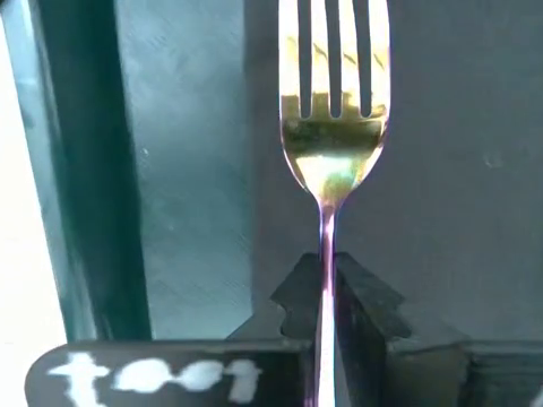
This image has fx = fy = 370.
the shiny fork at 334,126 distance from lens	10.0 cm
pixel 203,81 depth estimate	11.8 cm
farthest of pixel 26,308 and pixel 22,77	pixel 26,308
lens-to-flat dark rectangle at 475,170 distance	12.4 cm
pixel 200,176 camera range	12.7 cm
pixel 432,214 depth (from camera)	12.9 cm
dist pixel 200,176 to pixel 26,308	8.4 cm
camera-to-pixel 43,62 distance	11.2 cm
